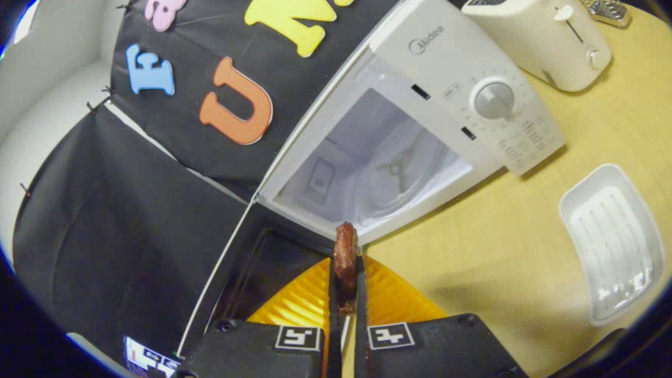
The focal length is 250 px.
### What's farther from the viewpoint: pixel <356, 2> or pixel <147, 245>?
Pixel <147, 245>

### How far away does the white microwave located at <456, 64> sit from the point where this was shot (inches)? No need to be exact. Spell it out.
Six inches

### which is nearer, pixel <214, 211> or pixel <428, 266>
Pixel <428, 266>

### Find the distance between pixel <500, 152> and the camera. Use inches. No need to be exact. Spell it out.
Eight inches

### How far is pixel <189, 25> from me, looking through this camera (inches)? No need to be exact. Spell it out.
Twenty-two inches

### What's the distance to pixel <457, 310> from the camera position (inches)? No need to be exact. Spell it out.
Nine inches

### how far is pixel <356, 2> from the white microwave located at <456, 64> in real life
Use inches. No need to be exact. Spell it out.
Twenty-two inches

